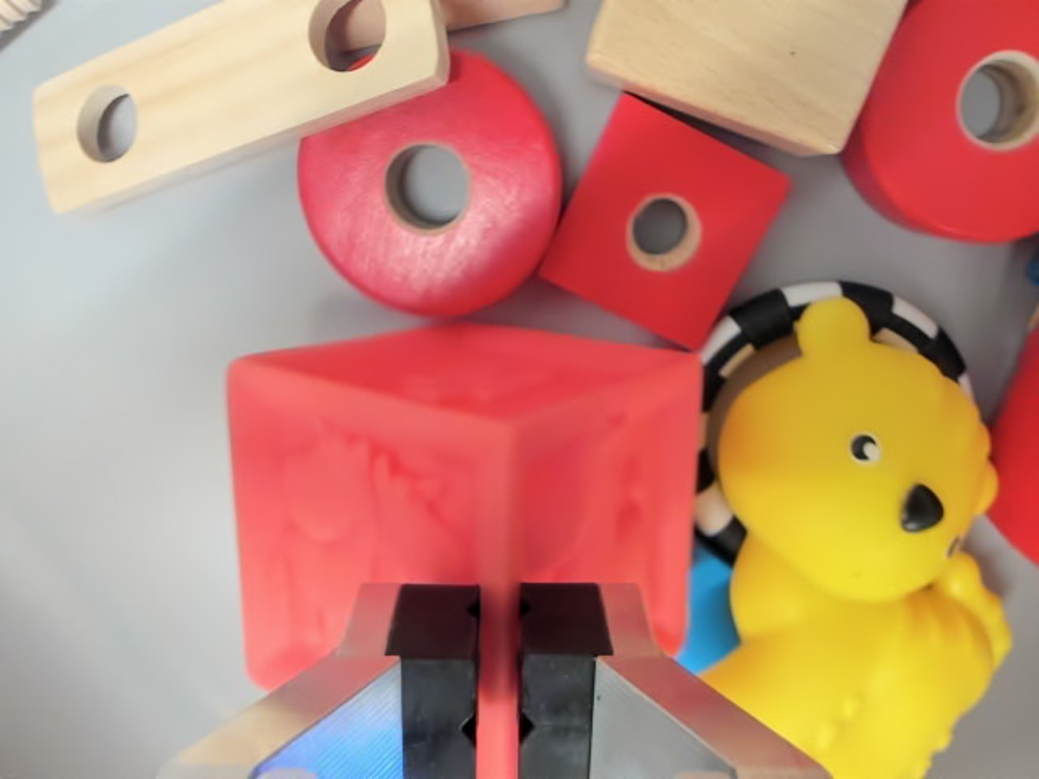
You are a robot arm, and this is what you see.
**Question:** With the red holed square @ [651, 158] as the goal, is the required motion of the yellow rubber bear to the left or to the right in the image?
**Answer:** left

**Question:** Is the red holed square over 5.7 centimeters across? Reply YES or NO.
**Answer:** NO

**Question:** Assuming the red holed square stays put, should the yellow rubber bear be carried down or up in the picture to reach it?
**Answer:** up

